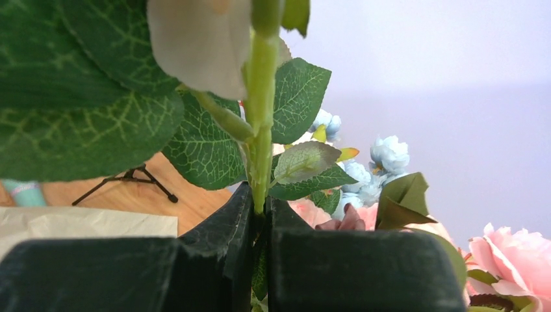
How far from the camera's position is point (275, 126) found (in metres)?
0.122

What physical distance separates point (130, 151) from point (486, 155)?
23.82 inches

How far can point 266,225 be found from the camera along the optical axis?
0.287ft

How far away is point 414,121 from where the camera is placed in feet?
1.684

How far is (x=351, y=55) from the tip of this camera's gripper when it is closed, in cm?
43.4

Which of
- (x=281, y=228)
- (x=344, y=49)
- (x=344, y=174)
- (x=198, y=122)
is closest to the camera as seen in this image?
(x=281, y=228)

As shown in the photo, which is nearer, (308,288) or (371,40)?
(308,288)

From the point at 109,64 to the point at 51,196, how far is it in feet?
1.845

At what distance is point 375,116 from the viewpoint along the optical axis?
1.735 feet

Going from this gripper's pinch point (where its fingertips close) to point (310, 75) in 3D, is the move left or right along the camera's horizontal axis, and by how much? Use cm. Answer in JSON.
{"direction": "right", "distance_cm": 2.3}

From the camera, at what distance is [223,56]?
61 mm

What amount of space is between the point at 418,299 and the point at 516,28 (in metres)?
0.568

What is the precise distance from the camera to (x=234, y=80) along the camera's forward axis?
65 mm

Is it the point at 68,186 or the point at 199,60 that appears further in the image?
the point at 68,186

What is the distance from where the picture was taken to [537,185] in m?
0.495

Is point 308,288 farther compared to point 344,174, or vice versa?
point 344,174

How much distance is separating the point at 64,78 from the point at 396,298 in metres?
0.066

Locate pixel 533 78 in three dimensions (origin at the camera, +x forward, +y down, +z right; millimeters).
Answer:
(439, -121, 413)

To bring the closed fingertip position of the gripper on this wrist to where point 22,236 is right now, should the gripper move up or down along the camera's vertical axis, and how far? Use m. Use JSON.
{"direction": "down", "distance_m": 0.102}

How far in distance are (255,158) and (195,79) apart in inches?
1.72

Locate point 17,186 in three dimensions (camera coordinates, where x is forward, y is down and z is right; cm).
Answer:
(43.4, 5.0, -40.1)

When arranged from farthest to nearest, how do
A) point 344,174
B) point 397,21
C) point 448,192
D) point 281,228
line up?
point 448,192
point 397,21
point 344,174
point 281,228

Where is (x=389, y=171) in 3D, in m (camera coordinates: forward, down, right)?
(0.350, 0.022, 0.147)

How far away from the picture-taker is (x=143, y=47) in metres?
0.058

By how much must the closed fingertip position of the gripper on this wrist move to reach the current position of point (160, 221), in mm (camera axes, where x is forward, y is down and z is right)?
(407, 117, -220)

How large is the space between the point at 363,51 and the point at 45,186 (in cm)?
61.4

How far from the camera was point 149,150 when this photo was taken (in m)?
0.071
